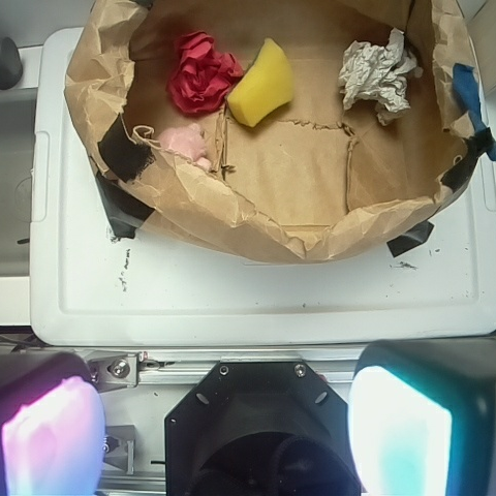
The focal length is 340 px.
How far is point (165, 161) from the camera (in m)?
0.169
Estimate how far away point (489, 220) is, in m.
0.277
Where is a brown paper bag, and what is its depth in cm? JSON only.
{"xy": [317, 185], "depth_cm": 27.7}
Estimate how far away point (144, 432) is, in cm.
27.0
